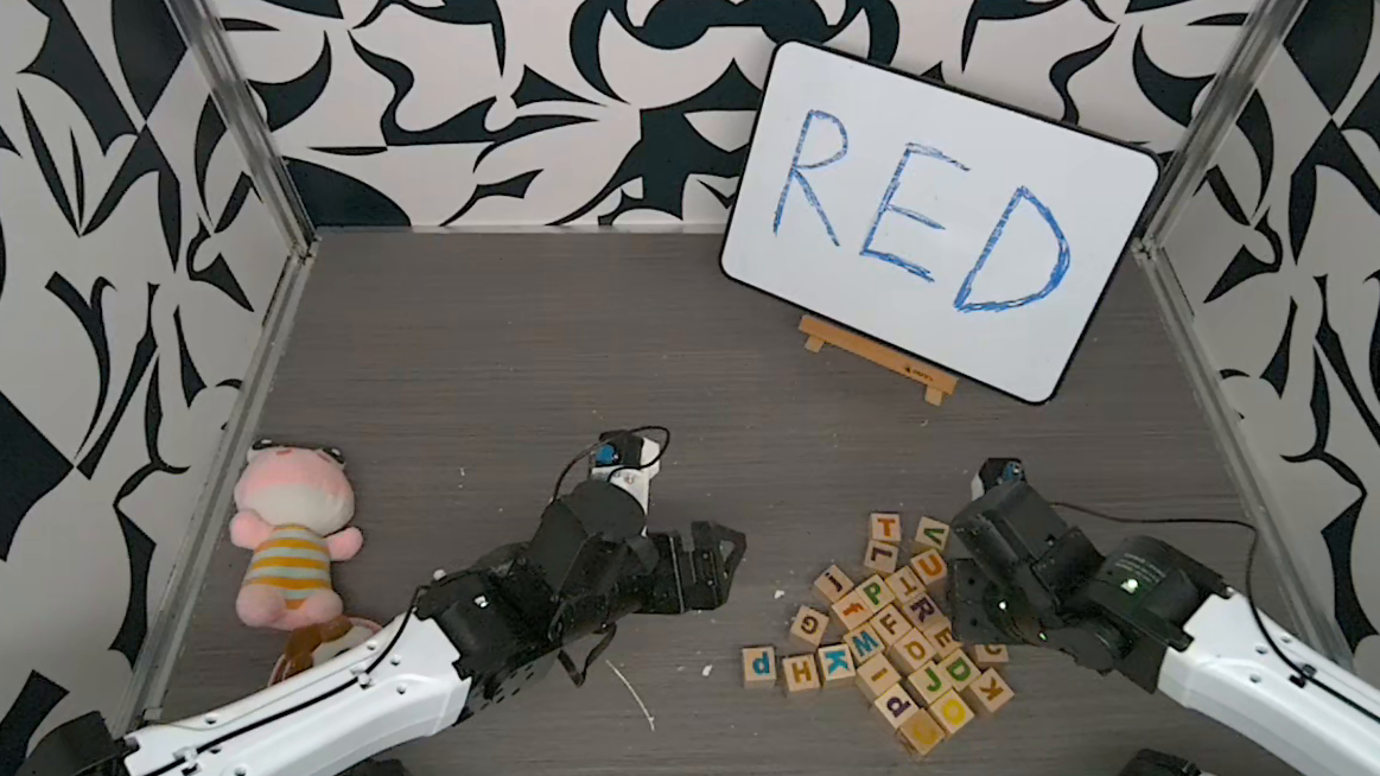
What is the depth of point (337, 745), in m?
0.494
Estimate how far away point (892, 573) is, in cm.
89.7
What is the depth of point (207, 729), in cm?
46.7
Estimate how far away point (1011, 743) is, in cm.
82.5
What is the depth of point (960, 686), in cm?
82.8
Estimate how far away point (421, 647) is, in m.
0.554
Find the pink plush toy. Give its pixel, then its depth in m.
(297, 503), 0.893 m
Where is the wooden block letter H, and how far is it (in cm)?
(800, 670), 83.4 cm
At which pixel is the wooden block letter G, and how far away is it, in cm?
(807, 628), 85.9 cm
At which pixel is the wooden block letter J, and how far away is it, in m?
(932, 681), 0.831 m
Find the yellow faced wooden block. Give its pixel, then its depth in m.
(919, 733), 0.803 m
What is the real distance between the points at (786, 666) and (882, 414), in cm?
32.5
